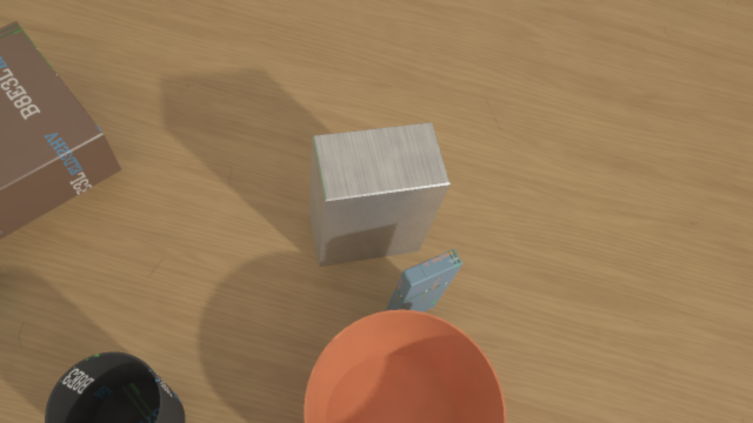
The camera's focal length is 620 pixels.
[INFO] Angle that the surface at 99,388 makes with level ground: 90 deg
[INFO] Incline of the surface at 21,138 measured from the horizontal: 0 deg
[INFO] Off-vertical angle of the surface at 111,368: 0 deg
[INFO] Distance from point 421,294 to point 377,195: 6.6 cm
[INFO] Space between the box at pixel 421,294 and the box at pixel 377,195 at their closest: 3.0 cm
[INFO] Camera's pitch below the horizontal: 63 deg
